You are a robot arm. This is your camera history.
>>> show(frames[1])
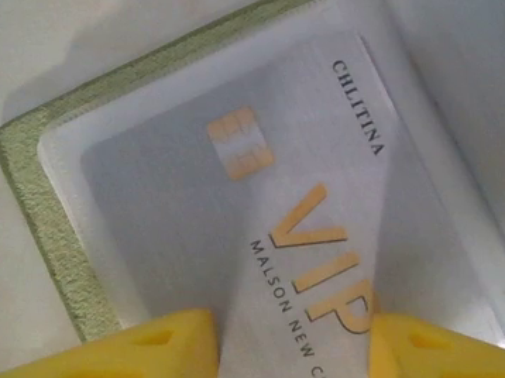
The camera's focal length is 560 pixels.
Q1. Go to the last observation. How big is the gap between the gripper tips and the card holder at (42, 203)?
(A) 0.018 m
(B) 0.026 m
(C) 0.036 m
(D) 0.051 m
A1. D

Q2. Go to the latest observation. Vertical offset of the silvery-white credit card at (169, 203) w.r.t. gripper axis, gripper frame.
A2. 0.020 m up.

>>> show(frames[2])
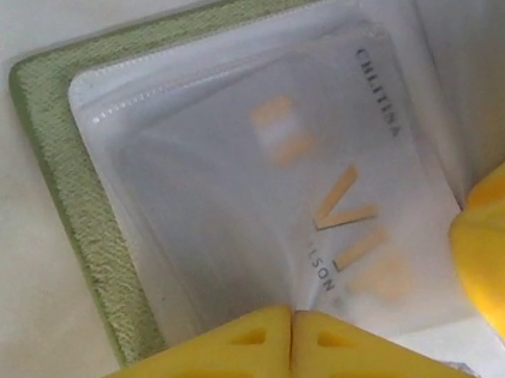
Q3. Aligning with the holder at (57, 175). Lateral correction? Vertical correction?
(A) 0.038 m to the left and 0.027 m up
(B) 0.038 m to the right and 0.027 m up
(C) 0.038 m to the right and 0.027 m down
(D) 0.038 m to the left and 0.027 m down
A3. A

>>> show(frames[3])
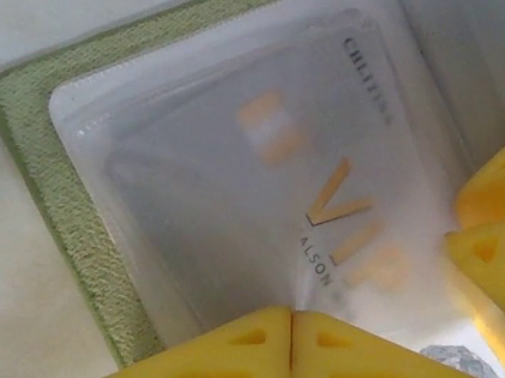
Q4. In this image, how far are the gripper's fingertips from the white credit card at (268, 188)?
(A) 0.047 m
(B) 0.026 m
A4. B

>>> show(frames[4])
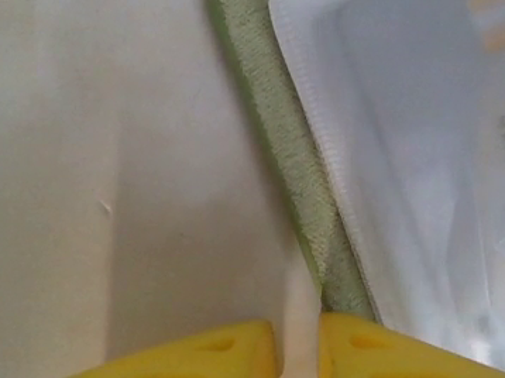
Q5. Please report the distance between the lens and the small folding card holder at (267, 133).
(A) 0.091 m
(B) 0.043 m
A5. A

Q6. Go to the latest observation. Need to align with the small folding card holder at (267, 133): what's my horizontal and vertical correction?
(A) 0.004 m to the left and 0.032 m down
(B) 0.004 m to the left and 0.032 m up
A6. B

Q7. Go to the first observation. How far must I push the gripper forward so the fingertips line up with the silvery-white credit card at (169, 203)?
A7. 0.011 m.

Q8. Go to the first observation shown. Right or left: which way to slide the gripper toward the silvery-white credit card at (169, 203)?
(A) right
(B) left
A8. B

